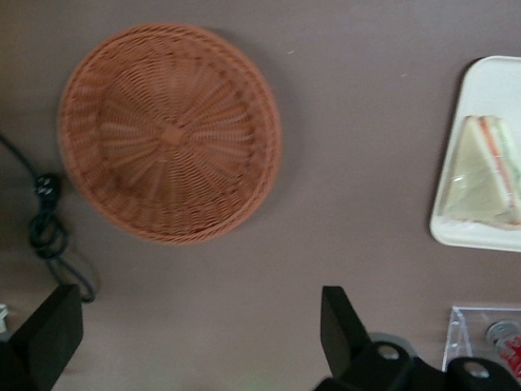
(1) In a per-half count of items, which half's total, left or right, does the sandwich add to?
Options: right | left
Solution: right
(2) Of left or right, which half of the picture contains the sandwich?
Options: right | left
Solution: right
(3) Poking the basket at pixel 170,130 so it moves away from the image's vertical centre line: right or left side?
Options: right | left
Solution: right
